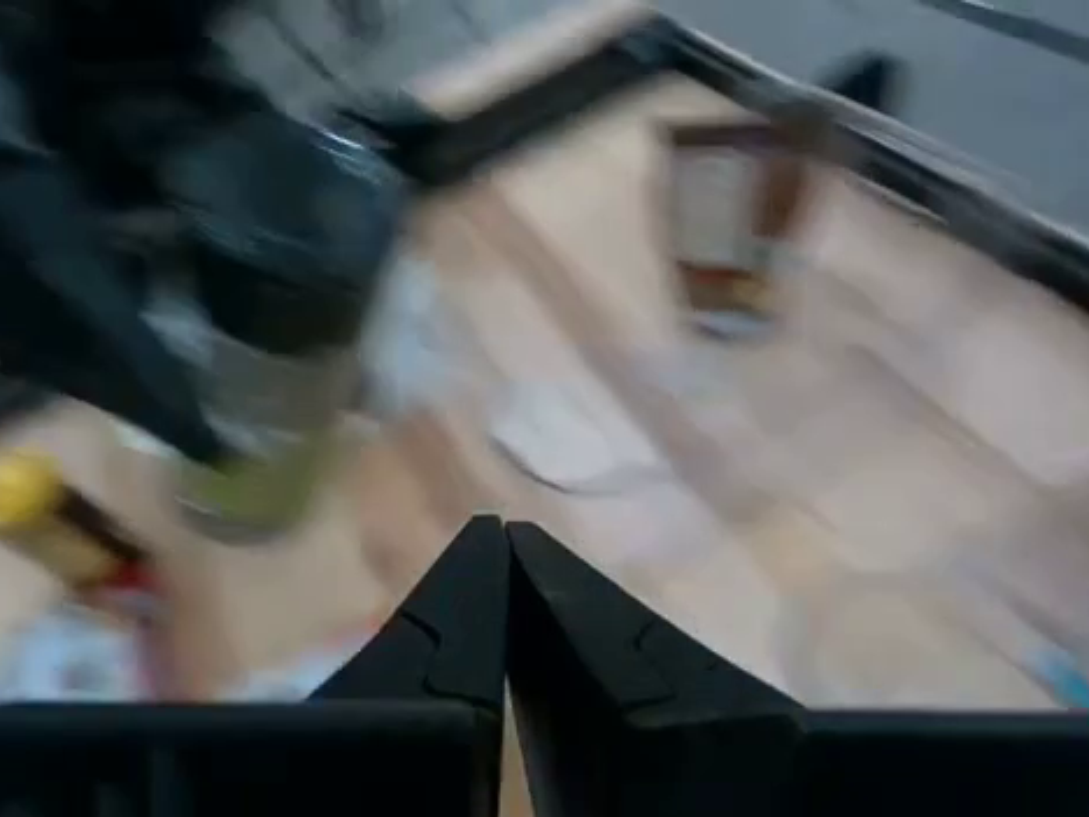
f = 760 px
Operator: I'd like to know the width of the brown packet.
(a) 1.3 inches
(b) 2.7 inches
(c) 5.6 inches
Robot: b
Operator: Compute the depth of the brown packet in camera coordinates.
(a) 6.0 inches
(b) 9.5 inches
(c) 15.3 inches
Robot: c
